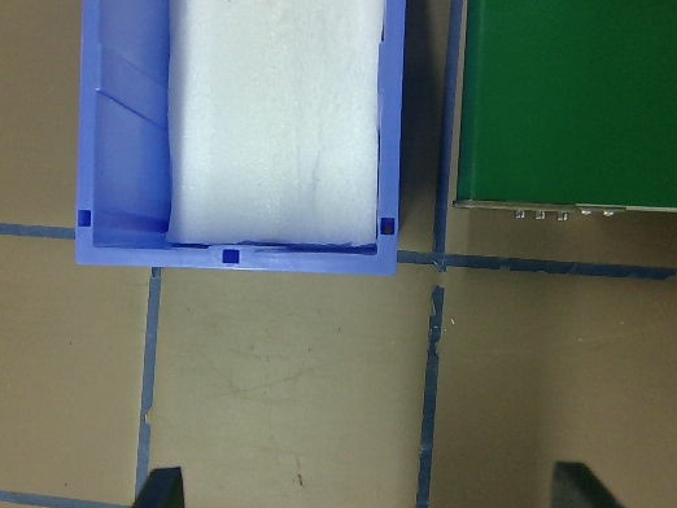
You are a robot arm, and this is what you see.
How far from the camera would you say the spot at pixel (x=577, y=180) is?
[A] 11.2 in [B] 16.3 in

[B]

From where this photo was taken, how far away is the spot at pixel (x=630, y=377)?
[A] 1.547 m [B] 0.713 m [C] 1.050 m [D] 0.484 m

[D]

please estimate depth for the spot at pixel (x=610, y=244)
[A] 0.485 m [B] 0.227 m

[A]

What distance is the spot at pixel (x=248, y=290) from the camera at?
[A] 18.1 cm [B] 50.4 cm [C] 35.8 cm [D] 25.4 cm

[B]

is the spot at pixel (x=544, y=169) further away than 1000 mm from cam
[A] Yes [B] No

[B]

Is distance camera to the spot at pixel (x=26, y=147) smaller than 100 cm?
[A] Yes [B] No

[A]

